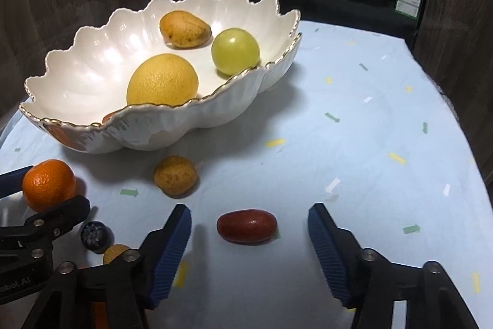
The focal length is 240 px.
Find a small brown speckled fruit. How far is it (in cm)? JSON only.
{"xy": [175, 176], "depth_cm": 14.0}
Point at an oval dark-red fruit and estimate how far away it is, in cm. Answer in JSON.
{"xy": [246, 226], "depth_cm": 12.0}
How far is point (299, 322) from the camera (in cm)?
9.3
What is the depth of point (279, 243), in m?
0.126
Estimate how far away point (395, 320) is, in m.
0.084
